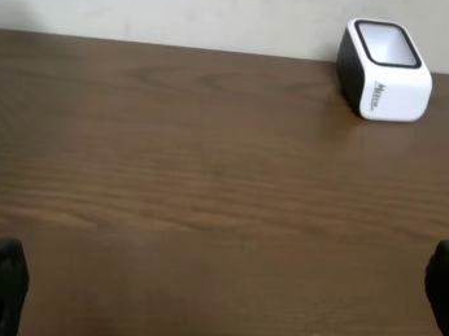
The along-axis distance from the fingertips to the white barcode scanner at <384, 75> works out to 38.9 centimeters.
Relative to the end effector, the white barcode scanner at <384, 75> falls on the right.
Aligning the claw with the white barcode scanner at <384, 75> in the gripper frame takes 18.7 centimeters right and 10.4 centimeters down.
